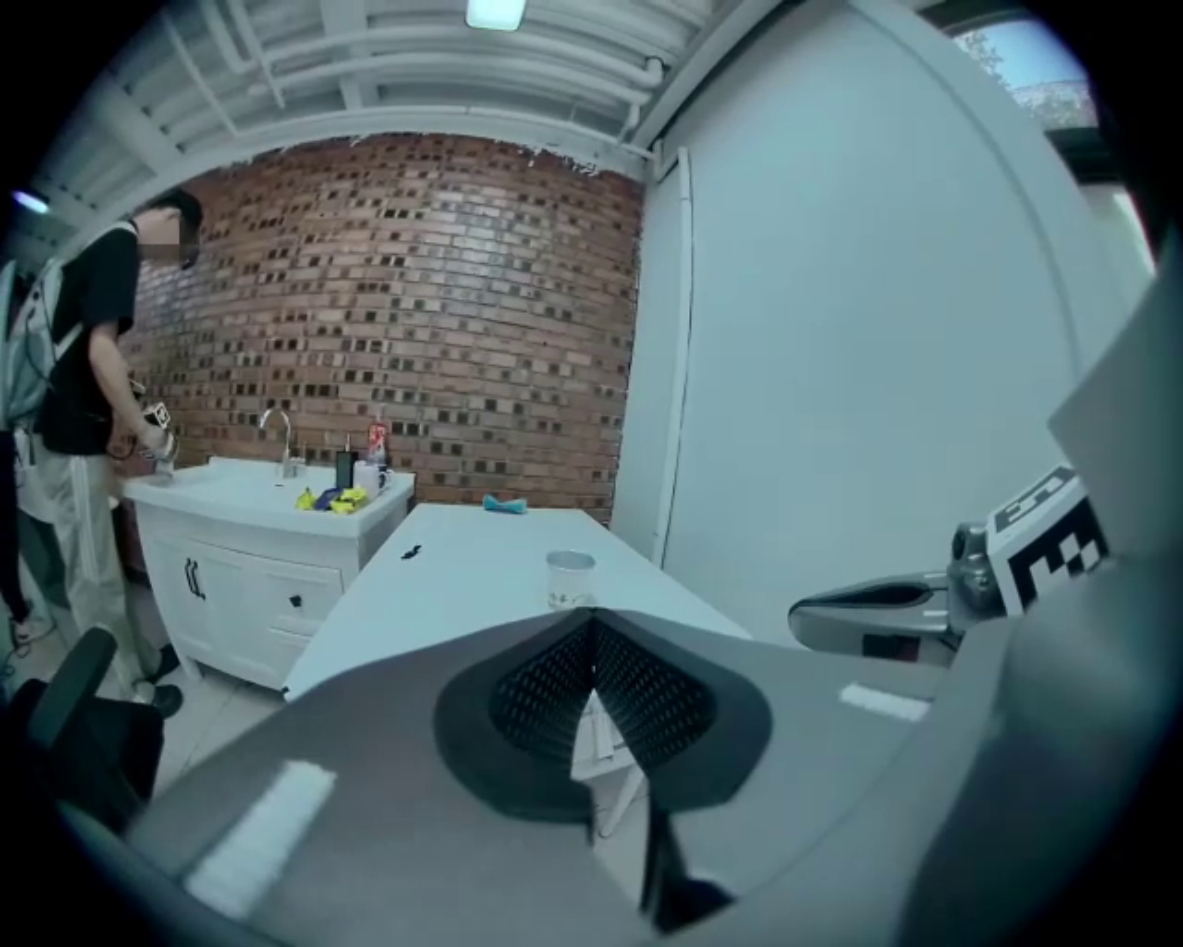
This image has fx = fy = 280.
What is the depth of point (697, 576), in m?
0.735
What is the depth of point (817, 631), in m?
0.134
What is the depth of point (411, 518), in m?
0.699
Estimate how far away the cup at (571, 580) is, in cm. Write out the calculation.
True size ~ 6.5 cm
Endpoints: (548, 580), (594, 580)
Apparent size = 594 - 548 = 46 px
Depth = focal length * true size / apparent size = 280 * 6.5 / 46 = 39.6 cm
